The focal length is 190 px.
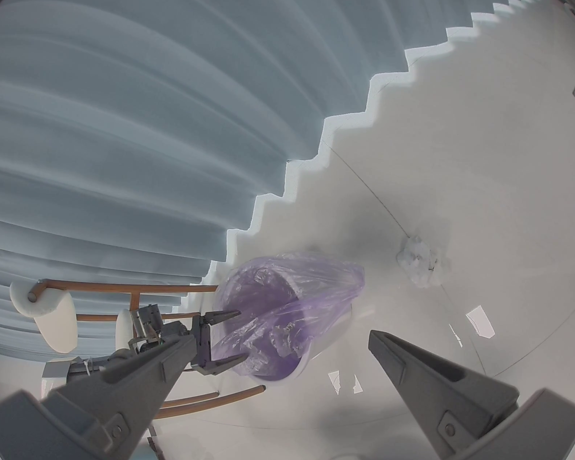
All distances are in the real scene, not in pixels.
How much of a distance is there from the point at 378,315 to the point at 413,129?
47.6 cm

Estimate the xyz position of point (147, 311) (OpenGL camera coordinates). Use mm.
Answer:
(-252, -142, -267)

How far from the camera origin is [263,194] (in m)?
0.721

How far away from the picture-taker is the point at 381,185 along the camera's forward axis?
17.59 inches

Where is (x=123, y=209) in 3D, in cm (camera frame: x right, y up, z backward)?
(-53.7, 7.9, -49.4)

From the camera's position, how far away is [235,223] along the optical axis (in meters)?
0.696

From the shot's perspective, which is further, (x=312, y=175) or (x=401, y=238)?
(x=312, y=175)

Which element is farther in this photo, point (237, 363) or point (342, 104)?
point (342, 104)

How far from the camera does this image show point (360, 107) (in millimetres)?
499

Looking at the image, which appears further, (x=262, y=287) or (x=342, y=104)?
(x=342, y=104)

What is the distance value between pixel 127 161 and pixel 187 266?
0.537 metres

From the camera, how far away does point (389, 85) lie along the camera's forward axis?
0.455m

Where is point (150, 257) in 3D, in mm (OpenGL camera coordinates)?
(-558, -103, -656)

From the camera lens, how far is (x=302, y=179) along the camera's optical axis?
2.031 feet

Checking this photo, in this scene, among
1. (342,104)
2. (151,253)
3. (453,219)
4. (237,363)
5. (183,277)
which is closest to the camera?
(237,363)

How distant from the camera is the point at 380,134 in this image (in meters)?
0.465

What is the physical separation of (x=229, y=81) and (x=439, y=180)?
502mm

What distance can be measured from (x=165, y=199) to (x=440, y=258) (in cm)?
68.9

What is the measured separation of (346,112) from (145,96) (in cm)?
54.6

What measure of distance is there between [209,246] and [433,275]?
73.7 cm

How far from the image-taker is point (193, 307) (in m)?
0.945

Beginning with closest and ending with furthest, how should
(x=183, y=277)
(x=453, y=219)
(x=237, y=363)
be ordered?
(x=237, y=363), (x=453, y=219), (x=183, y=277)

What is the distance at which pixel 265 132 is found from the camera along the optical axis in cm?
51.1
